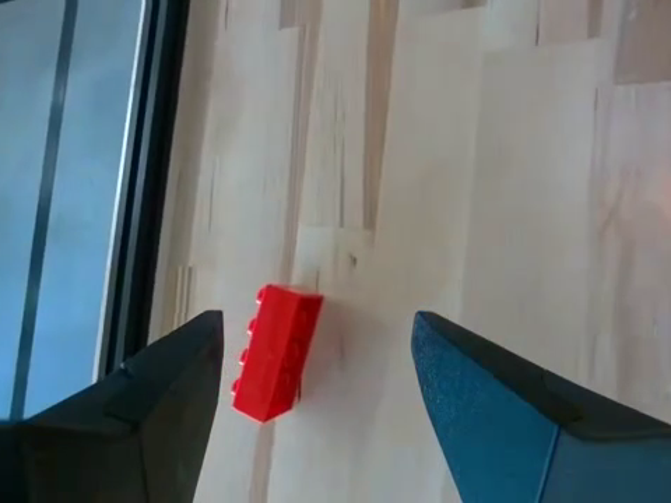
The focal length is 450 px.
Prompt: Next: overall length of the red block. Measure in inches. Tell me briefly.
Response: About 2.6 inches.

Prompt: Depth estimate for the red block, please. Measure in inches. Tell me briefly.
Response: Approximately 8.4 inches.

